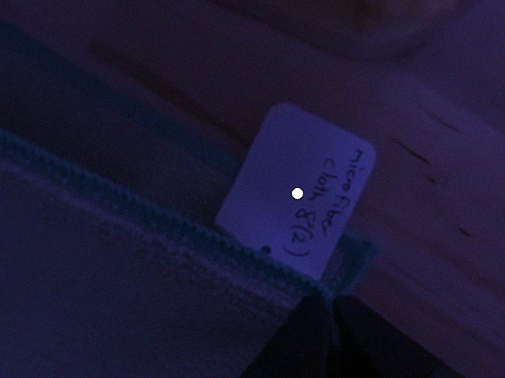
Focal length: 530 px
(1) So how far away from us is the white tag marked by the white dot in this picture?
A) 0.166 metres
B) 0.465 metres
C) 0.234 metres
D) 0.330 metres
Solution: A)
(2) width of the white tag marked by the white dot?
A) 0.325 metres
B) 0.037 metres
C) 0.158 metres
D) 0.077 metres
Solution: B)
